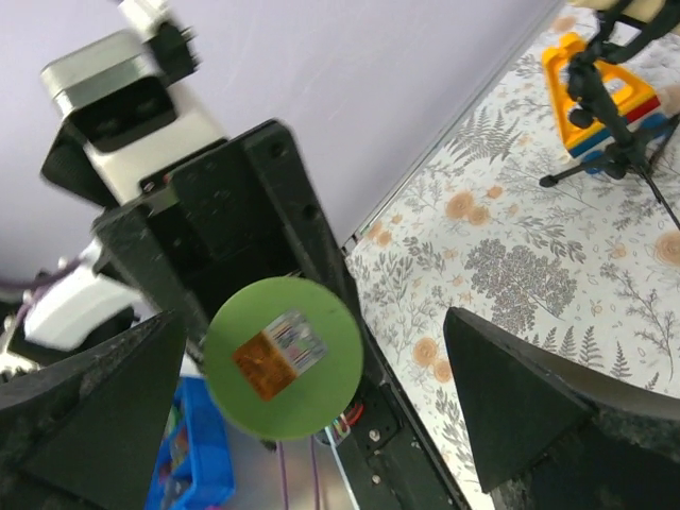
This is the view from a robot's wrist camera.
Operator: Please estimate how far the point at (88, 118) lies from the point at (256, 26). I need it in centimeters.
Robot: Best guess: 54.4 centimeters.
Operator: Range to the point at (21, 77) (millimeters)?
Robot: Its depth is about 573 millimeters.
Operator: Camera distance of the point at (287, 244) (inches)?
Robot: About 9.6 inches.
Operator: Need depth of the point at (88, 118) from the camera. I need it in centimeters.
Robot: It's roughly 17.6 centimeters from the lens.
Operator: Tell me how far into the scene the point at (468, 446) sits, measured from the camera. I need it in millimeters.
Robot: It's 532 millimeters away.
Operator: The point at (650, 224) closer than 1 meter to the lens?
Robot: Yes
